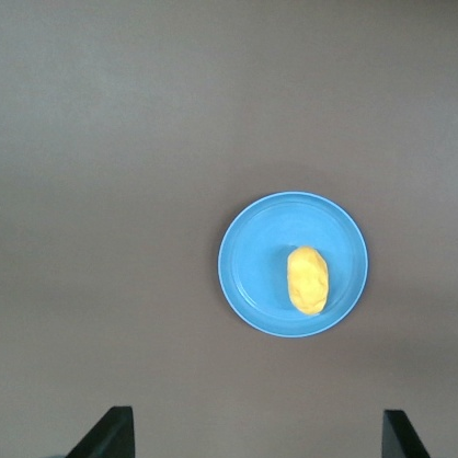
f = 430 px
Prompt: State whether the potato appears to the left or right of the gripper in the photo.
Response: right

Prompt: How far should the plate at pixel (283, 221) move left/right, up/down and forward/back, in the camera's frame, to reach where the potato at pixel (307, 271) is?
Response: 30 mm to the right; 65 mm down; 35 mm back

